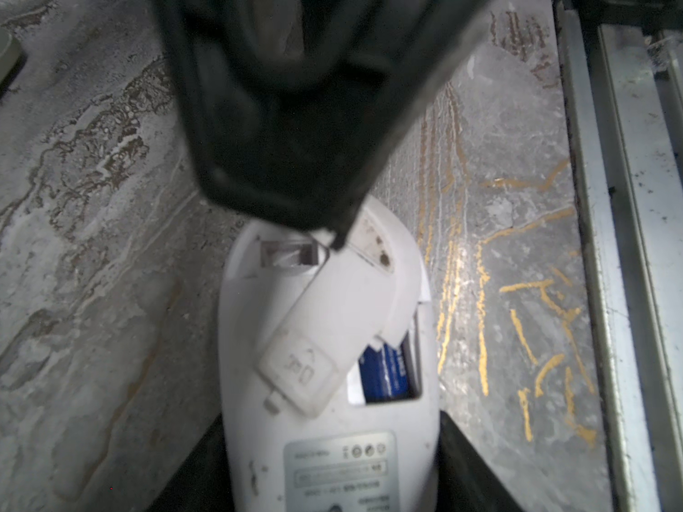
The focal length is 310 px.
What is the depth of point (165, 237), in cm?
12.3
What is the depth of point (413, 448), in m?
0.075
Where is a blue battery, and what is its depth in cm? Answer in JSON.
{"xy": [380, 365], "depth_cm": 7.6}
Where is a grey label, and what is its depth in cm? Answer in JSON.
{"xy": [341, 473], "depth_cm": 7.2}
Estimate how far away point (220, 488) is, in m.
0.075
